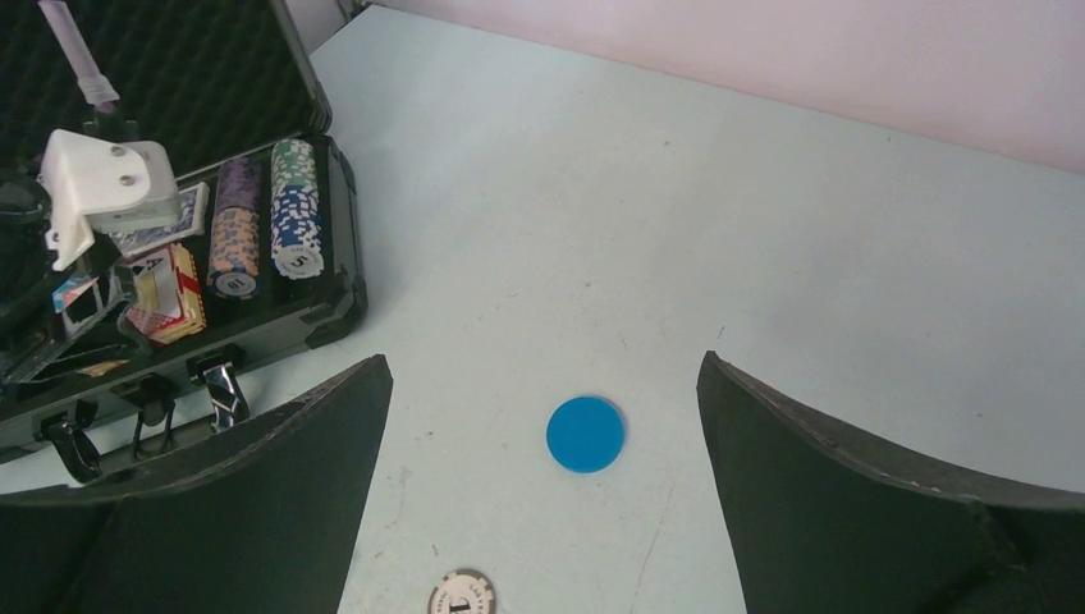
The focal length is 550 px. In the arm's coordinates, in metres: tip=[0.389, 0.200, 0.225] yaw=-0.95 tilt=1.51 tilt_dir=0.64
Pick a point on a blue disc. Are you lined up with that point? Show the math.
Blue disc: at (585, 429)
Where the gripper would land, going straight down: (620, 542)
Gap right in the image: about -0.017 m
Gap up in the image: about 0.069 m
Image right, in the arm's axes = (cos(yaw), sin(yaw)) = (cos(-0.95), sin(-0.95)) = (0.582, -0.813)
Image up, in the arm's axes = (-sin(yaw), cos(yaw)) = (0.813, 0.582)
Move = gap right * image right + gap up * image up = -0.017 * (0.582, -0.813) + 0.069 * (0.813, 0.582) = (0.046, 0.054) m
New position = tip + move = (0.389, 0.200) + (0.046, 0.054) = (0.435, 0.254) m
Length of the move = sqrt(0.046^2 + 0.054^2) = 0.071 m
Lined up (within 0.02 m)? 0.071 >= 0.02, so no
